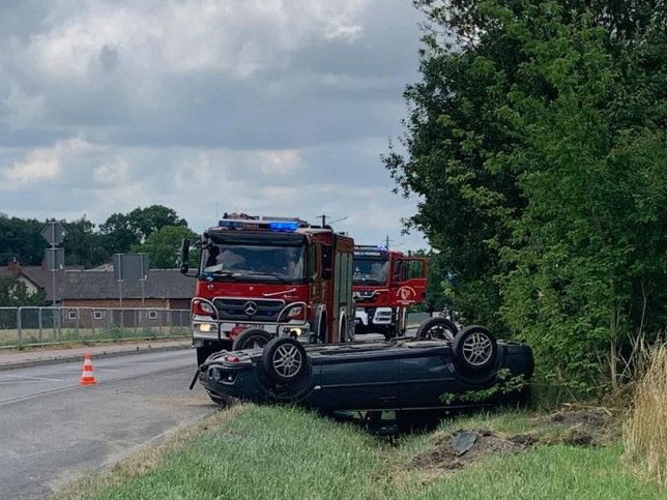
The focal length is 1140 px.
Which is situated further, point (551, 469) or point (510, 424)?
point (510, 424)

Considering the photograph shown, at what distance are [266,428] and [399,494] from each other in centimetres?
345

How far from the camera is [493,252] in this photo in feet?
78.4

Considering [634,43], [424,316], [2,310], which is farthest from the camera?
[424,316]

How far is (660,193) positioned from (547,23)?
3.10 meters

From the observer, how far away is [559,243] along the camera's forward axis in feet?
48.7

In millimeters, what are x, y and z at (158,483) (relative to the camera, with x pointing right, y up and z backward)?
(-1313, -1764, -8677)

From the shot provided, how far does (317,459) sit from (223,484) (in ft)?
6.68

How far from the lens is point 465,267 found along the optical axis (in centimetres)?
2553

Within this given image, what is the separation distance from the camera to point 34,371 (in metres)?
27.2

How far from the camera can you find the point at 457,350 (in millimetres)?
14521

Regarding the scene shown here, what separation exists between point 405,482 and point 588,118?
6.73 metres

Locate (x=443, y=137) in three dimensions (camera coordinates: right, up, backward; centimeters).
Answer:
(245, 251, -2531)

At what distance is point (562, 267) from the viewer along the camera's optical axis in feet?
48.3

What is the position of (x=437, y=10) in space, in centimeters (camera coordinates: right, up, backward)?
(248, 570, -2714)

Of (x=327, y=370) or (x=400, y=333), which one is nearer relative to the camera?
(x=327, y=370)

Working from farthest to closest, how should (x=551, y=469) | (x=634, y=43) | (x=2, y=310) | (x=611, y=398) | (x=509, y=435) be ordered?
1. (x=2, y=310)
2. (x=634, y=43)
3. (x=611, y=398)
4. (x=509, y=435)
5. (x=551, y=469)

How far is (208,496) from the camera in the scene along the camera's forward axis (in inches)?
324

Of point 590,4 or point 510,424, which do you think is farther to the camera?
point 590,4

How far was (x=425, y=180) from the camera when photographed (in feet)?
83.6

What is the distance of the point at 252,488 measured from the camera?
347 inches

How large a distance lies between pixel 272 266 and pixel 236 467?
1149 centimetres

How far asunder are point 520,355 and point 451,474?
5213mm
